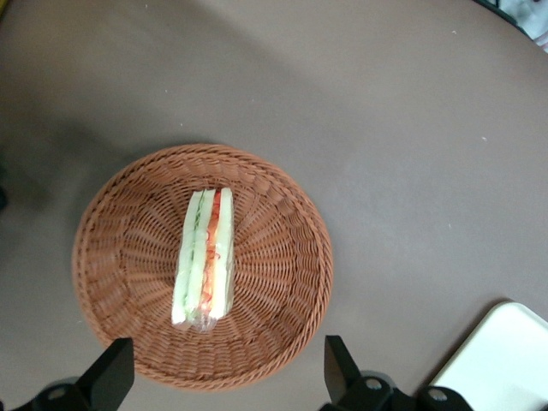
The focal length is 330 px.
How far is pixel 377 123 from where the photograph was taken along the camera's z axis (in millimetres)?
418

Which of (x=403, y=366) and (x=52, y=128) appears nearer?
(x=52, y=128)

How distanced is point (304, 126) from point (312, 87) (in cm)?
4.7

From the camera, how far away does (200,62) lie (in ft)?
1.294

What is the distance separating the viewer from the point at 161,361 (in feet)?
1.333

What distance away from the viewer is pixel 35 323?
0.430 m

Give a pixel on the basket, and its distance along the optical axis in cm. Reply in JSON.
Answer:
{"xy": [283, 299], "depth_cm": 43.0}

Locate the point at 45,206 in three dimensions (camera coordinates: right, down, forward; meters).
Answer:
(-0.285, -0.004, 0.408)

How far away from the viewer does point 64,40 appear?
382 mm

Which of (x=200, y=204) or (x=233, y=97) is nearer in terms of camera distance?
(x=200, y=204)

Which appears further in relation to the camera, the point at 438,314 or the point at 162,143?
the point at 438,314

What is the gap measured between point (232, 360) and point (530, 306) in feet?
1.391

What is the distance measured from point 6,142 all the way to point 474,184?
23.21 inches

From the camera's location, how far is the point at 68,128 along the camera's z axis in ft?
1.300

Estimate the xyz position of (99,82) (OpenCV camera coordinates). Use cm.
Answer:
(-20.9, -15.1, 39.1)

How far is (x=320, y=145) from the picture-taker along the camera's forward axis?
418 mm

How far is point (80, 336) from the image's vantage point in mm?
436

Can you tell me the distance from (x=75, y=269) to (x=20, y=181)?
0.450 ft
